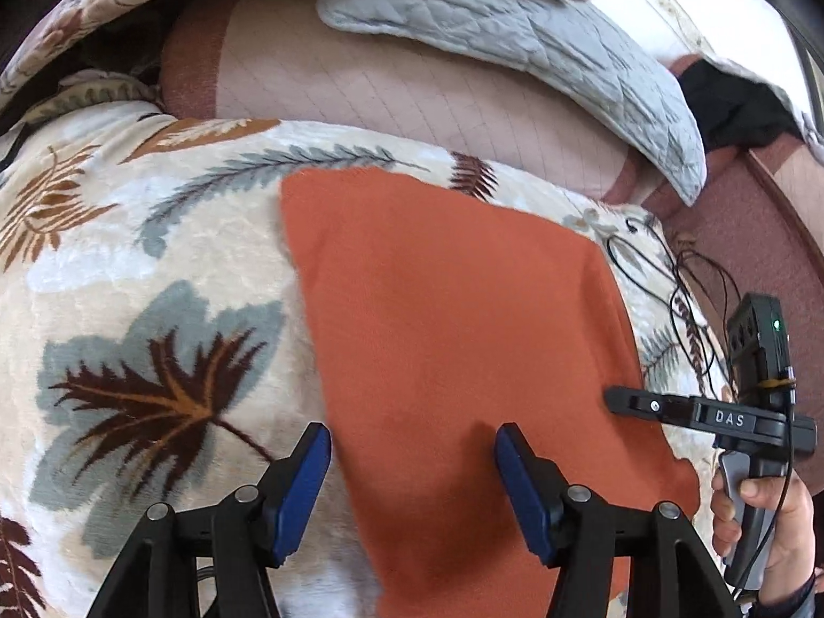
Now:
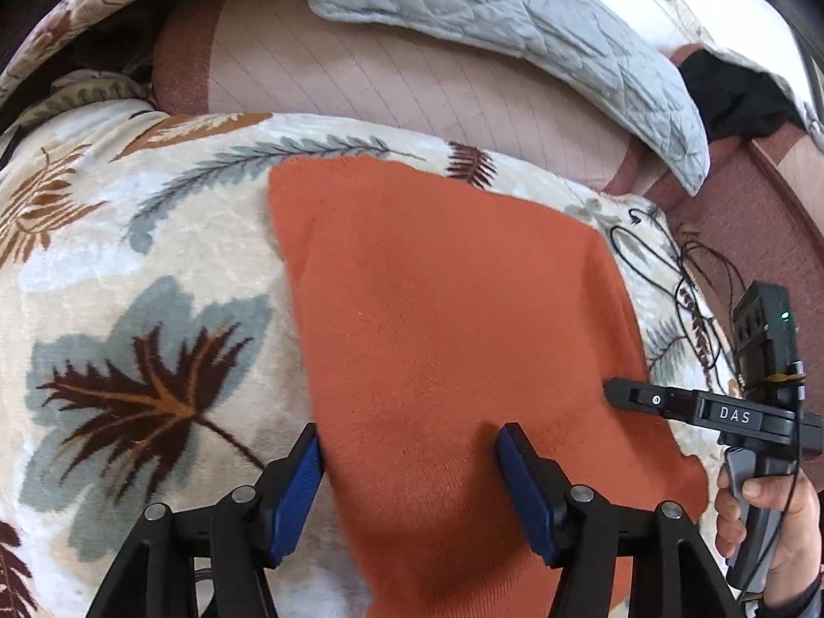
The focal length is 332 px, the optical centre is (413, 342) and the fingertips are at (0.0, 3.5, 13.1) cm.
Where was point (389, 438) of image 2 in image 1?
[395, 437]
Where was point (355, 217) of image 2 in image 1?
[365, 228]
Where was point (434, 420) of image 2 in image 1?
[435, 420]
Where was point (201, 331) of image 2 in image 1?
[216, 335]
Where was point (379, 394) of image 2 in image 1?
[386, 396]
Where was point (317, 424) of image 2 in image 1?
[327, 425]
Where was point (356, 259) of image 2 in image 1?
[366, 268]
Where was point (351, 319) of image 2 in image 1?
[360, 325]
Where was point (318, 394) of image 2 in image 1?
[330, 397]
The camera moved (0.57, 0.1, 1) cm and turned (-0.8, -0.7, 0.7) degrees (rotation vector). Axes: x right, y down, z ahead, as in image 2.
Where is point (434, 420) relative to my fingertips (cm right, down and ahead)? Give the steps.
Same point in image 1: (435, 420)
Lens distortion: small
Without the rotation = (435, 420) rotated by (0.8, 0.7, -0.7) degrees = (440, 415)
Shift in x = 440 - 434 = 6 px, too small to triangulate
Depth by eye ~ 12.7 cm
Right of the camera = (x - centre x) * depth / focal length = (434 - 413) * 12.7 / 332 = 0.8 cm
Down from the camera = (y - centre y) * depth / focal length = (420 - 342) * 12.7 / 332 = 3.0 cm
Offset = (right, down, depth) - fingertips = (0.8, 3.0, 12.7) - (0.0, 3.5, 13.1) = (0.8, -0.5, -0.4) cm
Between the fingers? yes
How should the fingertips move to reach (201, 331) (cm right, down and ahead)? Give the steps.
Same point in image 1: (216, 335)
Lens distortion: too large to triangulate
Depth by eye ~ 13.9 cm
Right of the camera ~ -10.4 cm
Down from the camera ~ -0.6 cm
Offset = (right, down, depth) - fingertips = (-10.4, -0.6, 13.9) - (0.0, 3.5, 13.1) = (-10.4, -4.1, 0.8) cm
Between the fingers? no
